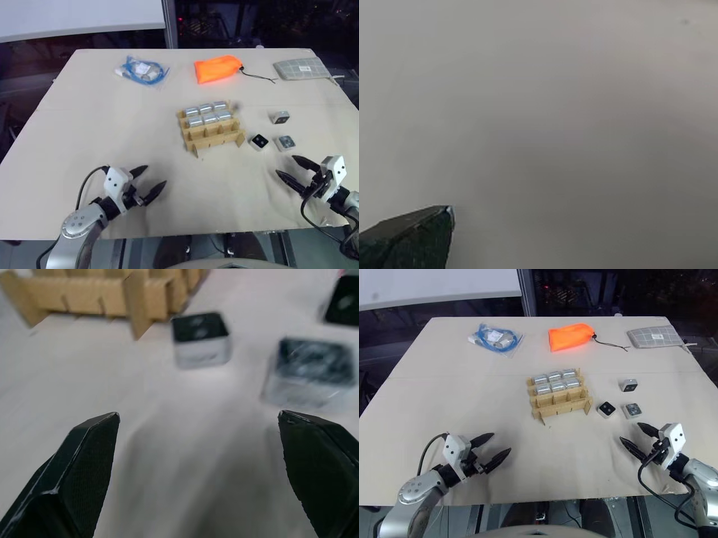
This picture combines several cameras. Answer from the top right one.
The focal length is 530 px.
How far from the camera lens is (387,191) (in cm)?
10.6

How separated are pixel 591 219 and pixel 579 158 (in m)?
0.02

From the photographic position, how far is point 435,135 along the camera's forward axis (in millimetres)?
117

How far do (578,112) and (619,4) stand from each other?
0.168ft

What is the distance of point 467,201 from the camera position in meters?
0.10

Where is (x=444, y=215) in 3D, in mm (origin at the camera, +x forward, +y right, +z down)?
(99, -17, 15)

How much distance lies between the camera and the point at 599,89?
0.13 m

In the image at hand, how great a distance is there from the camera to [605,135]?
0.12 meters

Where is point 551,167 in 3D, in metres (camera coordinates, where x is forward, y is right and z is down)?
(0.112, 0.003, 0.007)

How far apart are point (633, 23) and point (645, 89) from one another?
3.0cm

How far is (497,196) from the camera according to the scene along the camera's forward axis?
10.6 cm

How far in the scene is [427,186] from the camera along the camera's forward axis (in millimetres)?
108

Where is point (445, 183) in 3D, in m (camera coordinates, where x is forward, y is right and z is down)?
(0.108, -0.019, 0.010)

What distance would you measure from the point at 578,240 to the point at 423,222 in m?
0.03

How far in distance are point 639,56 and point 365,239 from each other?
90 mm

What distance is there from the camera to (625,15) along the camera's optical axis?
0.16 metres

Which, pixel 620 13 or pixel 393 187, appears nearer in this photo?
pixel 393 187

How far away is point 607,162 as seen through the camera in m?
0.11

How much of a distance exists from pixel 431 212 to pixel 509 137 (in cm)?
2.8

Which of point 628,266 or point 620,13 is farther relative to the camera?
point 620,13
